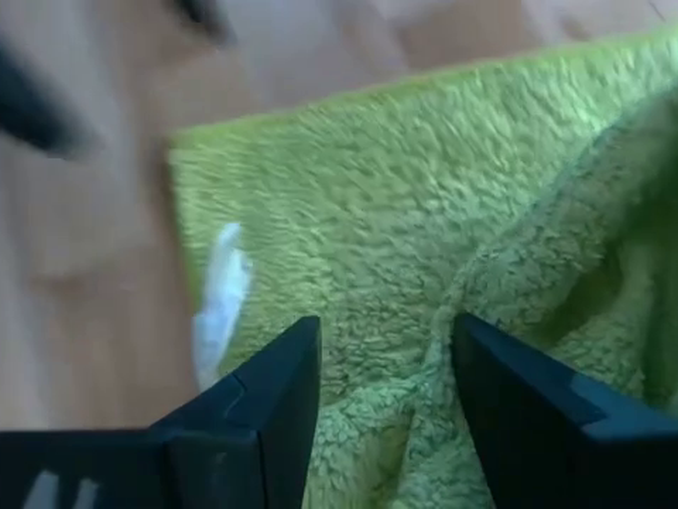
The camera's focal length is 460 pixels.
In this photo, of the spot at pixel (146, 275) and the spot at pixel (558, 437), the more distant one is the spot at pixel (146, 275).
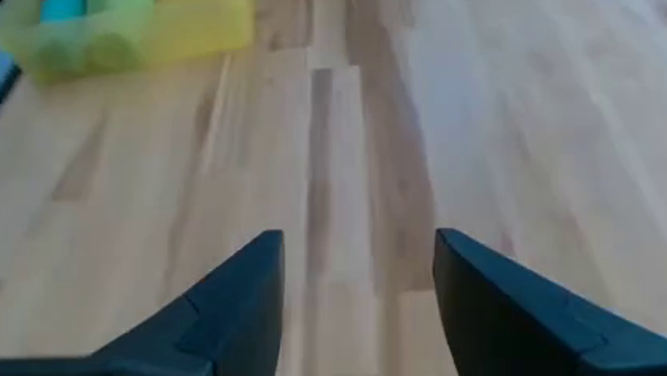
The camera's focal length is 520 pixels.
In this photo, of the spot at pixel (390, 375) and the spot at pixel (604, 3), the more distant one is the spot at pixel (604, 3).
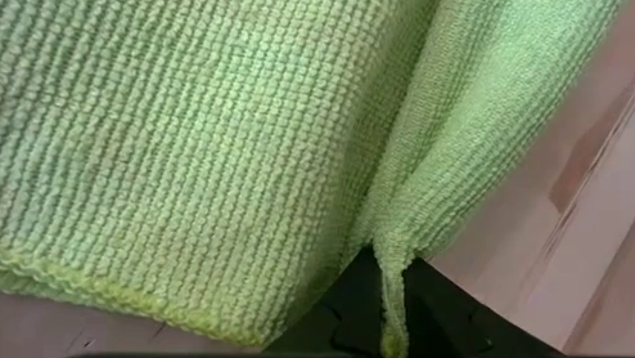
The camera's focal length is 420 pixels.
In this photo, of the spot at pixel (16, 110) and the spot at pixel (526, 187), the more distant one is the spot at pixel (526, 187).
